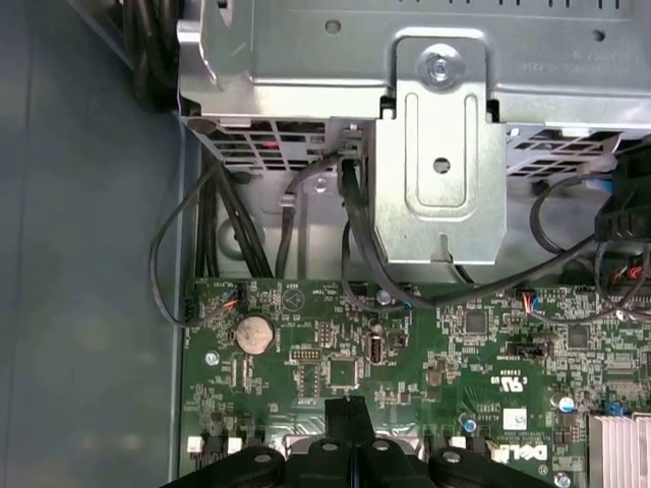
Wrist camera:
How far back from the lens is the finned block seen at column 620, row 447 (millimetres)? 214 millimeters
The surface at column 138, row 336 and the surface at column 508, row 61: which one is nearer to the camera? the surface at column 508, row 61
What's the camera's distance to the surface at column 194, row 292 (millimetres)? 223 millimeters
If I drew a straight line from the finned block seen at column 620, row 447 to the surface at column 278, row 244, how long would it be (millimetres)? 218 millimeters
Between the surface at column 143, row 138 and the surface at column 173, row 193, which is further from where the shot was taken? the surface at column 173, row 193
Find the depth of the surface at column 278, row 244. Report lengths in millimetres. 242 millimeters
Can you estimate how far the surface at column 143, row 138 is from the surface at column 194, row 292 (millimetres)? 88 millimeters
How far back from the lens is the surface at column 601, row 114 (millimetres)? 150 millimeters
